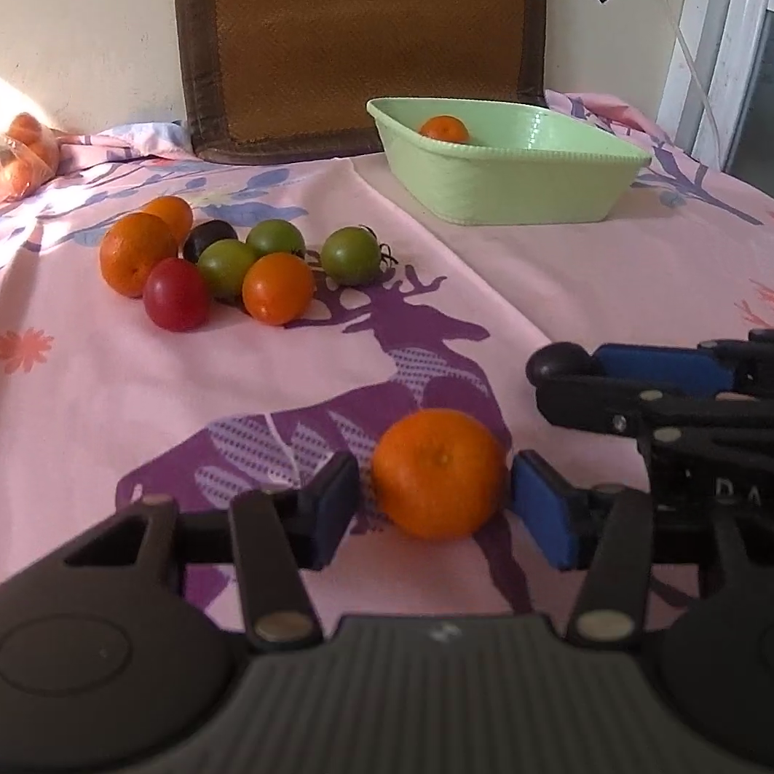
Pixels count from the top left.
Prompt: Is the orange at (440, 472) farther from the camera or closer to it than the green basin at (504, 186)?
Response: closer

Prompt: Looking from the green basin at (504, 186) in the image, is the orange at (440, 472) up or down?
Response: down

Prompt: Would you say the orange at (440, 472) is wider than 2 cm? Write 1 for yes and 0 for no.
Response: 1

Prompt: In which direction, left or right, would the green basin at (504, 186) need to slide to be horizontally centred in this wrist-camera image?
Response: left

